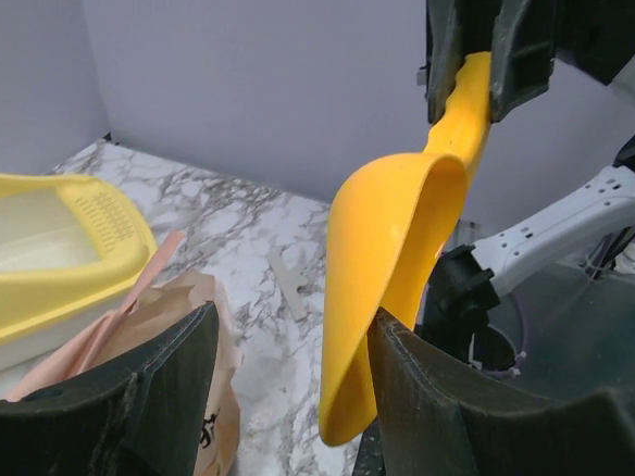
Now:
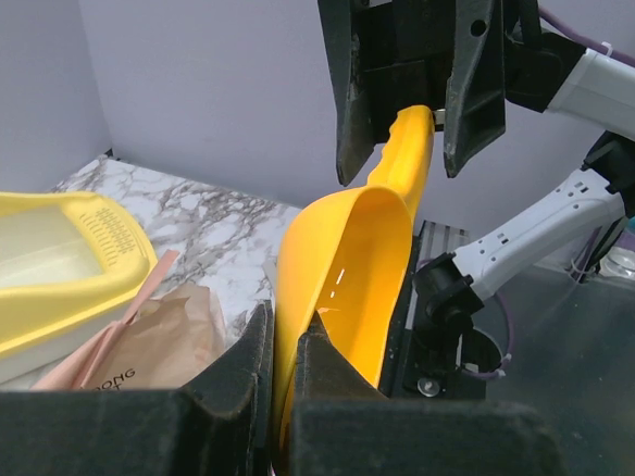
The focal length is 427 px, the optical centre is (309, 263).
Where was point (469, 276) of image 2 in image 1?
[489, 270]
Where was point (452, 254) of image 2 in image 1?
[471, 247]
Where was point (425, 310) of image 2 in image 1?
[439, 304]
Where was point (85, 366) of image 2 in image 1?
[78, 359]
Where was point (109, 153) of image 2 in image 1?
[107, 138]
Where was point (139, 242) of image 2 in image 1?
[138, 229]
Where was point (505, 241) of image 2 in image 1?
[529, 236]
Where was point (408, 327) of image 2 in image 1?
[419, 322]
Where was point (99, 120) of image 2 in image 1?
[97, 102]
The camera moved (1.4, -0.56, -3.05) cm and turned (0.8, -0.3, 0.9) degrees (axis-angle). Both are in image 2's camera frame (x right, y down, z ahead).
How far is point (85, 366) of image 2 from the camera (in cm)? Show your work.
Match in image 1: (78, 359)
Lens distortion: small
Without the rotation = (78, 359) rotated by (-0.8, 0.3, -0.9) degrees = (82, 369)
Shift in x = 82 - 85 = -3 px, too small to triangulate
Depth ≈ 25.8 cm
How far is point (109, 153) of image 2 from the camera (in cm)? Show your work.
Match in image 1: (107, 138)
Lens distortion: small
Without the rotation = (107, 138) rotated by (-0.8, 0.3, -0.9) degrees = (109, 148)
Shift in y = 148 - 153 = -5 px, too small to triangulate
Depth ≈ 100.9 cm
